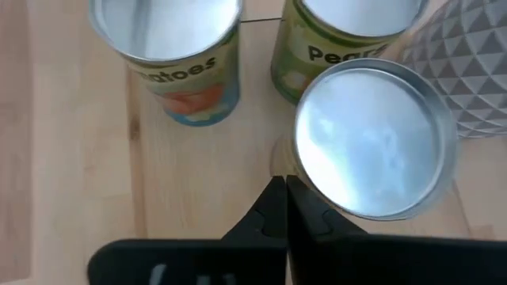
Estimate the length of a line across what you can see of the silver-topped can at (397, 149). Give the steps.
Actual size: about 7.0 cm
Endpoints: (300, 101), (452, 177)
Apparent size = sqrt((452 - 300)^2 + (177 - 101)^2) = 170 px
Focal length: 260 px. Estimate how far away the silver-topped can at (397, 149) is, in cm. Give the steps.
Depth = focal length * actual size / apparent size = 260 * 7.0 / 170 = 10.7 cm
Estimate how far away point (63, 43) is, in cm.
26.2
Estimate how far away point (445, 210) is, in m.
0.246
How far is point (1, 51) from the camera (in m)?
0.256
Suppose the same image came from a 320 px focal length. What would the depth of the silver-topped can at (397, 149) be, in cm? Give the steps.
Depth = focal length * actual size / apparent size = 320 * 7.0 / 170 = 13.2 cm
